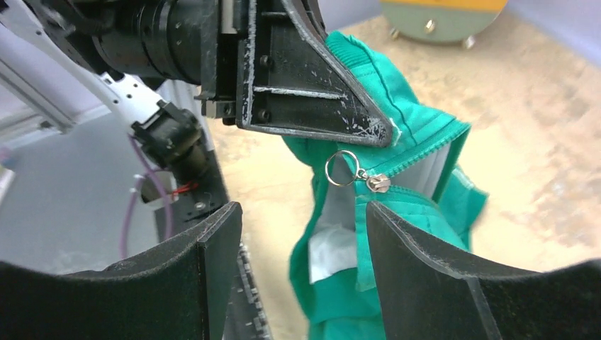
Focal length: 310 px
> What's the distance between the point at (x=337, y=51) and the point at (x=139, y=138), in mm? No need to be exact.
356 mm
> For this image, determine the depth of the point at (x=460, y=166). [mm] No need to be exact.
485 mm
> whether the point at (x=281, y=130) is farther from the viewer than the point at (x=139, y=138)
True or false?
False
> From where the camera is, is the point at (x=337, y=51) the more distant one compared to the point at (x=21, y=108)? True or false?
False
> At what distance from the camera does the point at (x=544, y=205) appear, in mm? No need to be exact.
435 mm
> Depth estimate for the point at (x=210, y=108), please. [mm] No need to be exact.
161 mm
